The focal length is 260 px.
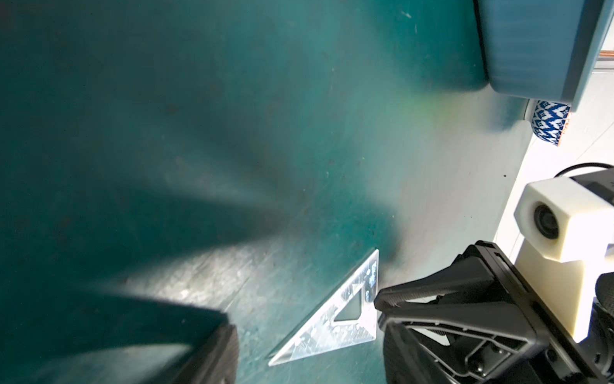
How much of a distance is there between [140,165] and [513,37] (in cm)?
22.3

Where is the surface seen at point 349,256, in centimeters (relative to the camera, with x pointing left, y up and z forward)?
(-2.3, -3.3, 14.1)

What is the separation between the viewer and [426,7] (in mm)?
127

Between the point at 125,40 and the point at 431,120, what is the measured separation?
0.166 metres

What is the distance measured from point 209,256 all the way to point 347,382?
0.172 metres

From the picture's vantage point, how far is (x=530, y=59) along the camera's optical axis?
0.579 feet

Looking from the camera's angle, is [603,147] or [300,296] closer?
[300,296]

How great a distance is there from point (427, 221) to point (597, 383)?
4.91 inches

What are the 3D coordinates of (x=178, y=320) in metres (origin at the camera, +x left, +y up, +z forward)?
(0.038, -0.036, 0.078)

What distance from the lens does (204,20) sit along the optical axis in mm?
61

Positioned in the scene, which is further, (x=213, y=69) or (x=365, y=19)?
(x=365, y=19)

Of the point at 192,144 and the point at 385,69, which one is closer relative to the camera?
the point at 192,144

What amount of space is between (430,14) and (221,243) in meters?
0.143

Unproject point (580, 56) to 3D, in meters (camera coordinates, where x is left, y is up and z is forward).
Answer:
(-0.163, 0.076, 0.152)

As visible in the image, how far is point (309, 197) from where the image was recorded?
10.4 centimetres

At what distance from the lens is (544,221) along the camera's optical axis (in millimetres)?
134

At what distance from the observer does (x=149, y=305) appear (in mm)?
71

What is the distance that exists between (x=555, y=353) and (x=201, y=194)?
0.206m

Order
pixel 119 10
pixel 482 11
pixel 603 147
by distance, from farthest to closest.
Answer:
pixel 603 147
pixel 482 11
pixel 119 10

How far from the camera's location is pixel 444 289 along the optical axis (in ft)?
0.566

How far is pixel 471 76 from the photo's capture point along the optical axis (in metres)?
0.201

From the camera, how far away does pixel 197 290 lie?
0.080 meters

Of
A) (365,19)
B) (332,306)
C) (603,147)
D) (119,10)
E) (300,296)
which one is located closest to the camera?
(119,10)
